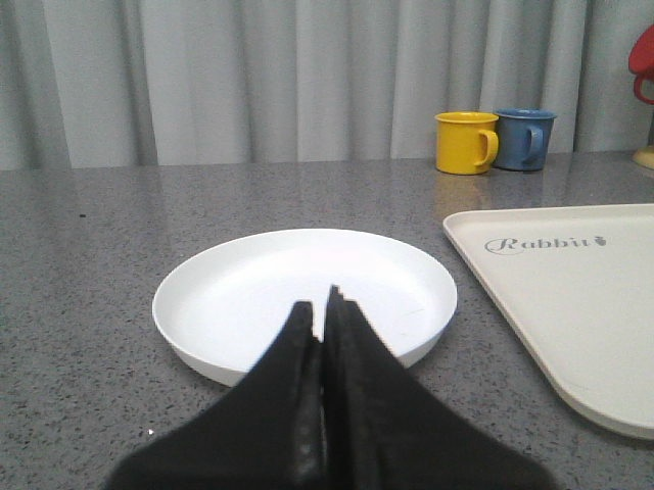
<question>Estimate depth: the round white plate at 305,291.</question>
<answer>About 35.3 cm.</answer>
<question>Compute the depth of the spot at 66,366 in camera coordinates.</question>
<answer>About 27.7 cm.</answer>
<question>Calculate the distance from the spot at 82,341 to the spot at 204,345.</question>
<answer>About 7.7 cm.</answer>
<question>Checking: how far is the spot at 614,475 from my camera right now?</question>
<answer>About 19.7 cm.</answer>
